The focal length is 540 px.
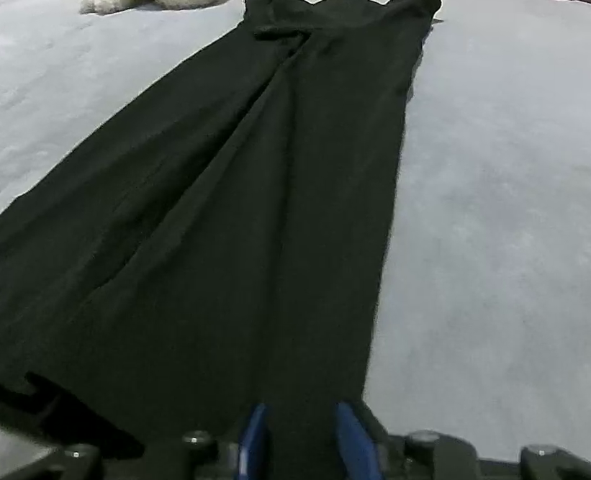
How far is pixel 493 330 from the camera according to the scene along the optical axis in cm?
19.8

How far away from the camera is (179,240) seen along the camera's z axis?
0.798ft

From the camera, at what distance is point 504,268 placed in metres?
0.230

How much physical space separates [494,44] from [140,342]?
0.513 meters

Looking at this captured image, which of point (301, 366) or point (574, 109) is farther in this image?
point (574, 109)

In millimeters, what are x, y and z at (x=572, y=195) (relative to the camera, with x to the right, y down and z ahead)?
(158, -28, 278)

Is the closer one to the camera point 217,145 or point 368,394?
point 368,394

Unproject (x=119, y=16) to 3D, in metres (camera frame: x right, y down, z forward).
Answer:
(-0.263, -0.339, 0.726)

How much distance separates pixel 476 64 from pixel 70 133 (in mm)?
367

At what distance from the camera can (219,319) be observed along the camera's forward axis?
204 mm

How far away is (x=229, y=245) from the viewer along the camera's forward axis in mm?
241

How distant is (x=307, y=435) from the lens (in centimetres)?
15.4

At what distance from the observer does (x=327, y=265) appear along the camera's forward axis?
0.751ft

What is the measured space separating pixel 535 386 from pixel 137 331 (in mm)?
149

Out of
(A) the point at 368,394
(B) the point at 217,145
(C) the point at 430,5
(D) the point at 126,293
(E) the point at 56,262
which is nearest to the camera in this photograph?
(A) the point at 368,394

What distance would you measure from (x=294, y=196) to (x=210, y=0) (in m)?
0.615

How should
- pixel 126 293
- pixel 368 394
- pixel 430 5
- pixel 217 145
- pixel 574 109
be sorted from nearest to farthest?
pixel 368 394, pixel 126 293, pixel 217 145, pixel 574 109, pixel 430 5

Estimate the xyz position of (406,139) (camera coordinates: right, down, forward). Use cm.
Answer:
(7.1, -6.5, 33.6)

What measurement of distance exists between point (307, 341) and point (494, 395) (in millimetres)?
70

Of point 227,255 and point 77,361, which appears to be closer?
point 77,361

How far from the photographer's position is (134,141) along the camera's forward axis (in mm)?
340

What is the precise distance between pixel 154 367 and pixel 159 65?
39.5 cm

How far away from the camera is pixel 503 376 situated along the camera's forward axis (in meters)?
0.179
